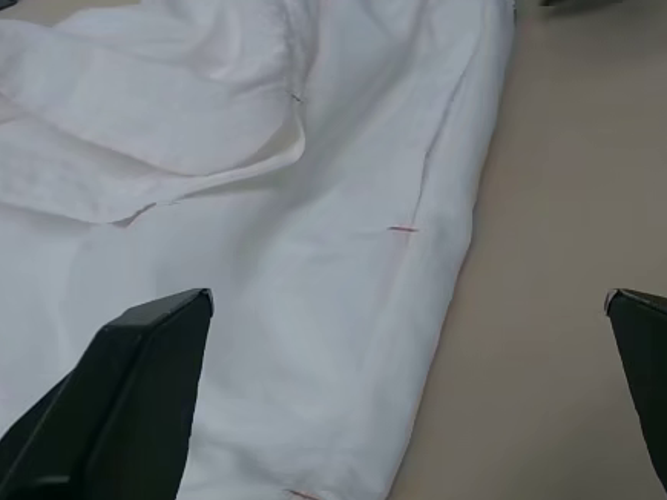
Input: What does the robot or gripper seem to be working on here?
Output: Probably handling or folding cloth
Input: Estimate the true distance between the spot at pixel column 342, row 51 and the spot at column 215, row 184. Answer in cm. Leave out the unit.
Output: 10.3
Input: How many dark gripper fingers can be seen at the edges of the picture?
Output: Two gripper fingers
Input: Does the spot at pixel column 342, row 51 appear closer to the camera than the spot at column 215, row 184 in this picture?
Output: No
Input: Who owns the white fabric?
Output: The photo doesn't show who it belongs to, so I can't tell.
